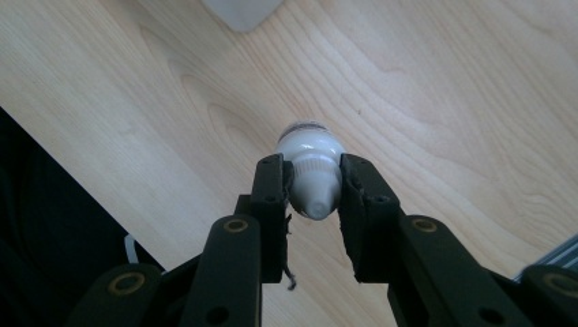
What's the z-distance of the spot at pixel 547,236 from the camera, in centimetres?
About 23.9 centimetres.
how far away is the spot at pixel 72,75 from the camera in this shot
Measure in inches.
About 9.0 inches.
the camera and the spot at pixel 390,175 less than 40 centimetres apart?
Yes.
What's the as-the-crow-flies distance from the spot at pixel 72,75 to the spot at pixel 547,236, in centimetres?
About 39.9 centimetres.
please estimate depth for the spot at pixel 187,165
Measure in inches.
About 9.4 inches.
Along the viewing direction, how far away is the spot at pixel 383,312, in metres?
About 0.256 metres.
